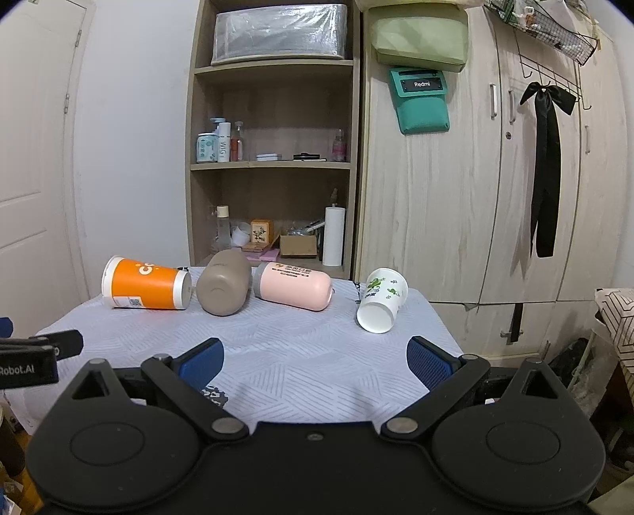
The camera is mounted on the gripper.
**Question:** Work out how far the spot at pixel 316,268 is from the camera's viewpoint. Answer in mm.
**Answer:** 909 mm.

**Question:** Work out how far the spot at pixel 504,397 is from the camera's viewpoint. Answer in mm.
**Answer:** 60 mm.

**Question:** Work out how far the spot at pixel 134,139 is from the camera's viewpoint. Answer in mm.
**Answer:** 1082 mm.

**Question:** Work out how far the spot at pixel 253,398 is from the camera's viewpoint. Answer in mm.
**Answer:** 266 mm.

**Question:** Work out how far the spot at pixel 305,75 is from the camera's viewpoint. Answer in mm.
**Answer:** 770 mm.

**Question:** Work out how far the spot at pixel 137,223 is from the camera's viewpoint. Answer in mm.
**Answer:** 1222 mm.

